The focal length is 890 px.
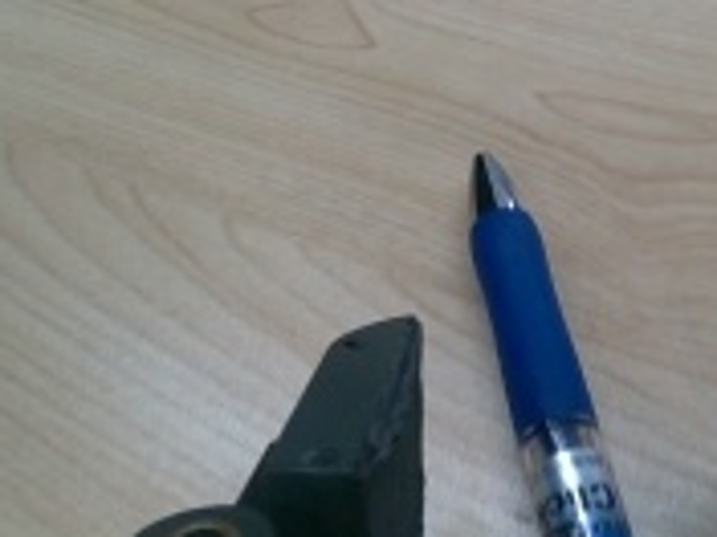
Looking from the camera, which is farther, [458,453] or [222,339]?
[222,339]

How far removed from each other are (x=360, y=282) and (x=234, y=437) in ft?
0.108

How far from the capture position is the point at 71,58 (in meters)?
0.205

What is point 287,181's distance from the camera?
0.171 metres

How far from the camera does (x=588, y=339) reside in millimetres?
136

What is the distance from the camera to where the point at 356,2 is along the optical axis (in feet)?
0.648

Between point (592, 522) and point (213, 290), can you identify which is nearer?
point (592, 522)

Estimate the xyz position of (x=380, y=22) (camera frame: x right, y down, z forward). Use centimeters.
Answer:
(0.6, -5.1, 19.2)

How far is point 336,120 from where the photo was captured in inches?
6.97

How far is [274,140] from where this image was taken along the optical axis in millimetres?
178

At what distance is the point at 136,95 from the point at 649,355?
4.67 inches

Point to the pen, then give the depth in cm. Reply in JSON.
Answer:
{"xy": [552, 400], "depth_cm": 12.1}

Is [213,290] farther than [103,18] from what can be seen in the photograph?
No

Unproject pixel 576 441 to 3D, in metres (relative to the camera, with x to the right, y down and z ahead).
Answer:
(0.030, 0.024, 0.117)

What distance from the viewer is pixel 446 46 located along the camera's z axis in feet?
0.601

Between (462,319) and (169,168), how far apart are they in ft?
0.224

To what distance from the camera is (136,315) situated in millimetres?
159
